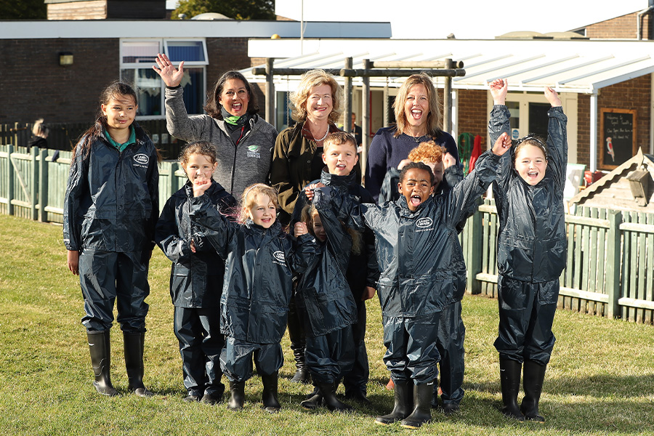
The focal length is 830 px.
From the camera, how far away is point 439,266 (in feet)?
15.5

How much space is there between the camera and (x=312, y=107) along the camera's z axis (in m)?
5.26

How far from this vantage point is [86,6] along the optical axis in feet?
82.0

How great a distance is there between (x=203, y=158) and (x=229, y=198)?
31cm

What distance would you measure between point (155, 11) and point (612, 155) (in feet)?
44.2

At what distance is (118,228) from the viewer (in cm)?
519

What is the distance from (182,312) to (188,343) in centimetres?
20

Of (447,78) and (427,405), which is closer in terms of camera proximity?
(427,405)

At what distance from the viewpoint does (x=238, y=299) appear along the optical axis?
486 centimetres

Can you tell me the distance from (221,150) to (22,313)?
3.45m

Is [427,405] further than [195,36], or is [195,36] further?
[195,36]

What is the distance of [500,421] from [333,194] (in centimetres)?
170

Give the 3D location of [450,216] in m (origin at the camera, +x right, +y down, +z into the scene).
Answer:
(0.71, -0.01, 4.75)

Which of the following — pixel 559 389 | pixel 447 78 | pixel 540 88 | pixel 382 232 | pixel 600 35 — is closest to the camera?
pixel 382 232

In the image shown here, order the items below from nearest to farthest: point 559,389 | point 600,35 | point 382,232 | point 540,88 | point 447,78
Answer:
point 382,232
point 559,389
point 447,78
point 540,88
point 600,35

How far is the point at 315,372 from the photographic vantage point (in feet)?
16.5

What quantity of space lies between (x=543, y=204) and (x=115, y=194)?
8.55 ft

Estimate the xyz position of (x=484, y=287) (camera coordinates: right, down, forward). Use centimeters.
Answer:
(165, 73, 873)

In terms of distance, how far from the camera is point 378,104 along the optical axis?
864 inches

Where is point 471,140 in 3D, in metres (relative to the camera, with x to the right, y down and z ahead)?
(3.37, -1.81, 19.45)

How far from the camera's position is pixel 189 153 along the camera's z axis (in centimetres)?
493

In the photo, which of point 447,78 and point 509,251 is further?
point 447,78

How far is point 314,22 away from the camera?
2497 centimetres
